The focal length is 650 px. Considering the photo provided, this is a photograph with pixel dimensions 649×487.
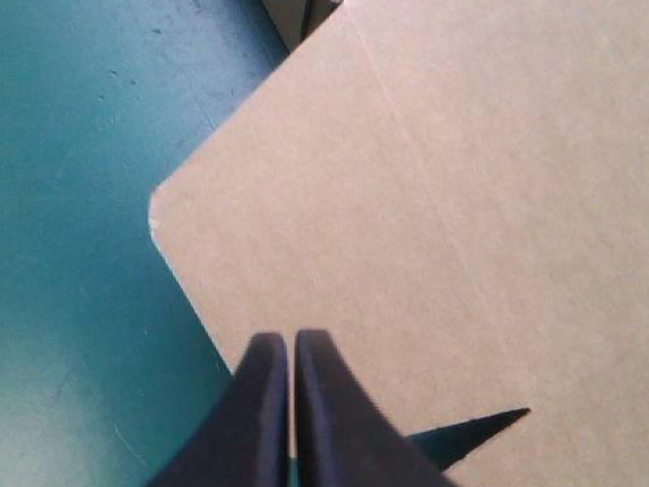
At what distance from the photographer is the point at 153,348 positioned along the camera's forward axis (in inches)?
12.18

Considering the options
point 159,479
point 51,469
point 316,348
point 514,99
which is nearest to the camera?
point 159,479

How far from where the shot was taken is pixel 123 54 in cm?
31.2

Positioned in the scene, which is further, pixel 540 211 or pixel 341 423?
pixel 540 211

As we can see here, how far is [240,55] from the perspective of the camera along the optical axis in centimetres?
31.6

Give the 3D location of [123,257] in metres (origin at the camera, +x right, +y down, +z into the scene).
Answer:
(-0.097, 0.007, 0.309)

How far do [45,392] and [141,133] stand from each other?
5.15 inches

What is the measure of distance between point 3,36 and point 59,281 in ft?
0.40

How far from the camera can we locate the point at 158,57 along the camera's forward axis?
313 millimetres

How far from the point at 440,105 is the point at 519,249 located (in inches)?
1.65

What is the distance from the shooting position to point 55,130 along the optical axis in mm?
308

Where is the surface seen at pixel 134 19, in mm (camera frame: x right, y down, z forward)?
(-93, -111, 312)

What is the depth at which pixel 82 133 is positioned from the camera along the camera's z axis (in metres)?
0.31

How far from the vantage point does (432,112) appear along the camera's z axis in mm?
163

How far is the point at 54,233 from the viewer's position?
1.006 ft

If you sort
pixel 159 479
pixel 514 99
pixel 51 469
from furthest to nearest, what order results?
pixel 51 469 > pixel 514 99 > pixel 159 479

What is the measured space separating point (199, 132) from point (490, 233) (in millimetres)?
185

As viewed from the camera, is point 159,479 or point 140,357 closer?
point 159,479

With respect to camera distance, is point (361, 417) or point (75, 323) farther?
point (75, 323)

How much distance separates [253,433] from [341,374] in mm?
20

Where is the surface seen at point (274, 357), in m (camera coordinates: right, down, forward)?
(-0.008, 0.018, 0.105)

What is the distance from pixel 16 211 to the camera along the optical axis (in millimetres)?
305

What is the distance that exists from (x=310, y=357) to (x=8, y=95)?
0.878ft
